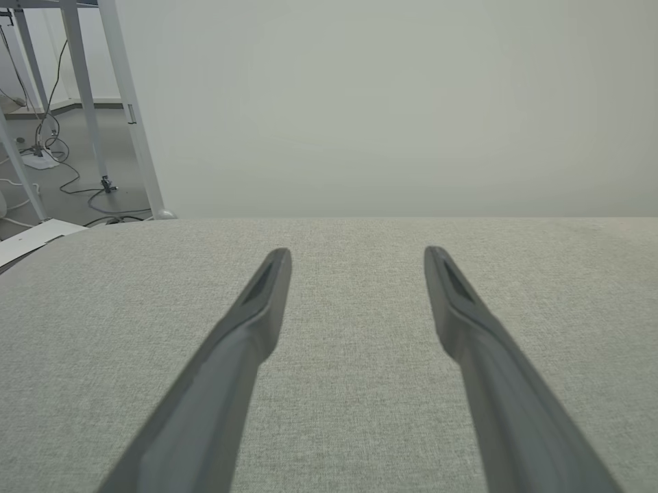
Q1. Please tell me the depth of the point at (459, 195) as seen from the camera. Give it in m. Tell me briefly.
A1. The estimated depth of the point at (459, 195) from the camera is 0.613 m.

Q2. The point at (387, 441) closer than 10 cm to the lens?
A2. no

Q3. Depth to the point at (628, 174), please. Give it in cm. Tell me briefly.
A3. The camera sees the point at (628, 174) at a depth of 57.3 cm.

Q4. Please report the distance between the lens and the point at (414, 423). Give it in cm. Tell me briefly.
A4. The camera is separated from the point at (414, 423) by 19.6 cm.

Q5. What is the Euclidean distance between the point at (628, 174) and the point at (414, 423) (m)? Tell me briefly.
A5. The Euclidean distance from the point at (628, 174) to the point at (414, 423) measures 0.671 m.

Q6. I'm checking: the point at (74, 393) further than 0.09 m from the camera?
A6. yes

